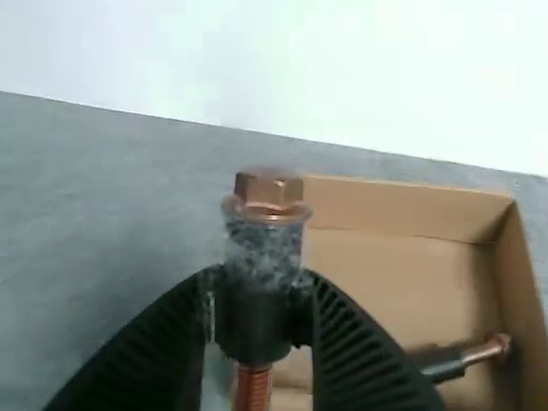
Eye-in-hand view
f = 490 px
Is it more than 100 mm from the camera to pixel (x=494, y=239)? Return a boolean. true
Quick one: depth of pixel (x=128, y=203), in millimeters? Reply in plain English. The range from the camera to pixel (x=128, y=203) is 401 mm.
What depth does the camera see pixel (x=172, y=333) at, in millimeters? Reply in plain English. The range from the camera to pixel (x=172, y=333) is 99 mm.
